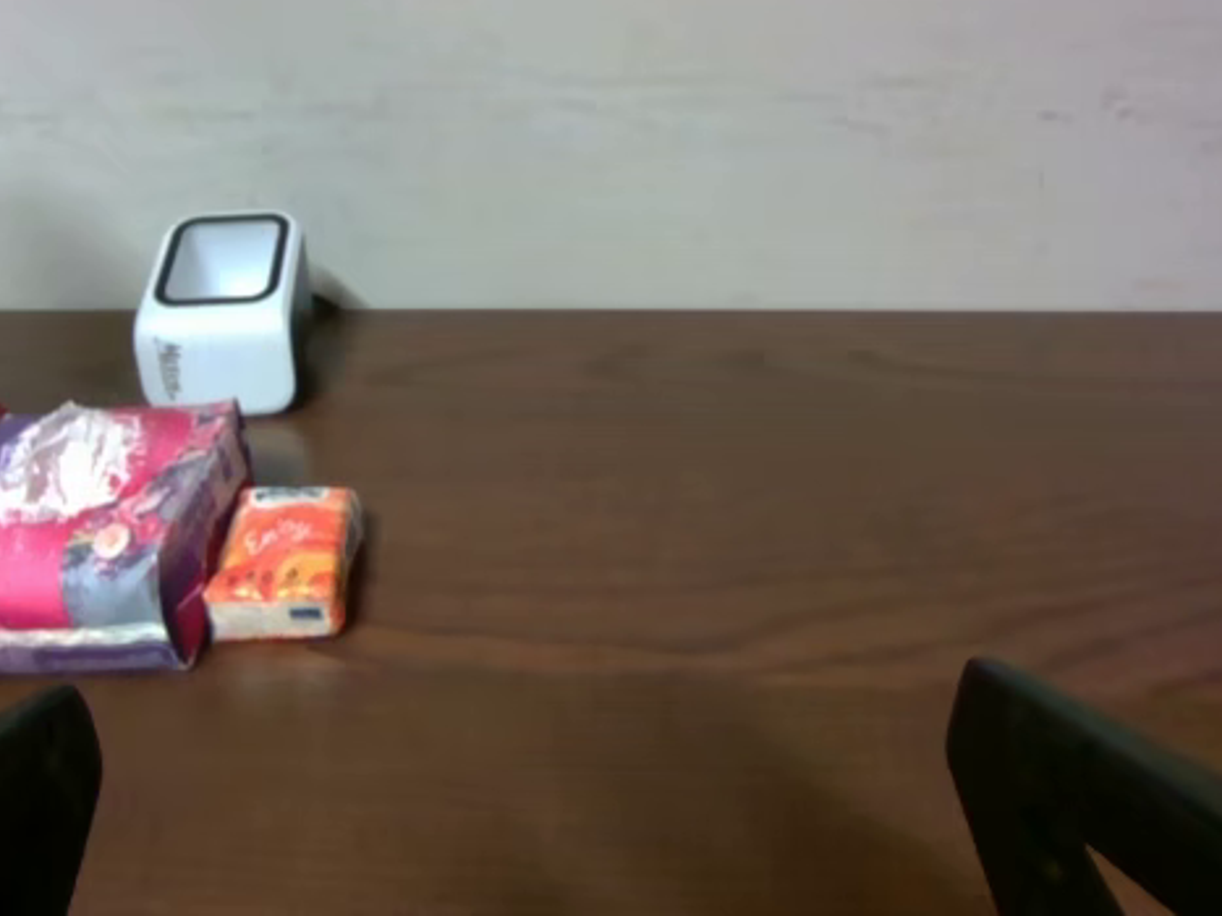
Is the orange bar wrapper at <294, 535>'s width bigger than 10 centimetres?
No.
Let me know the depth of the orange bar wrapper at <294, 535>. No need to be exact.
34 centimetres.
